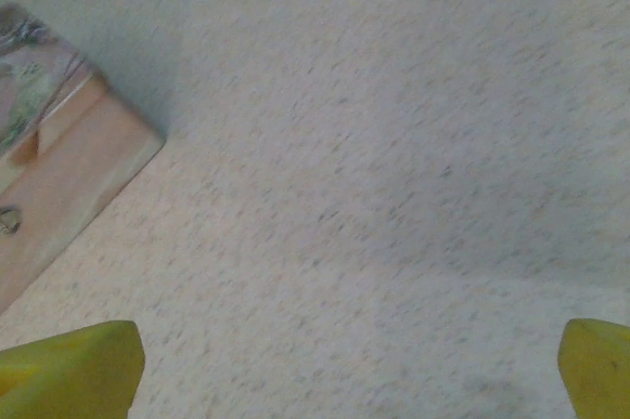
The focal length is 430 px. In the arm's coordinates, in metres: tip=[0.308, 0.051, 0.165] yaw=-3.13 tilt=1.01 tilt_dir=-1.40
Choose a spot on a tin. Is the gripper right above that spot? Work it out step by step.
Tin: at (49, 159)
Going straight down, the gripper lands at: (421, 394)
Gap right in the picture ≈ -0.232 m
Gap up in the picture ≈ 0.144 m
Picture right, in the arm's axes = (cos(yaw), sin(yaw)) = (cos(-3.13), sin(-3.13)) = (-1.000, -0.012)
Picture up, in the arm's axes = (-sin(yaw), cos(yaw)) = (0.012, -1.000)
Move = gap right * picture right + gap up * picture up = -0.232 * (-1.000, -0.012) + 0.144 * (0.012, -1.000) = (0.234, -0.141) m
New position = tip + move = (0.308, 0.051) + (0.234, -0.141) = (0.542, -0.090) m
Distance to move = sqrt(0.234^2 + (-0.141)^2) = 0.273 m
Lined up (within 0.02 m)? 0.273 >= 0.02, so no
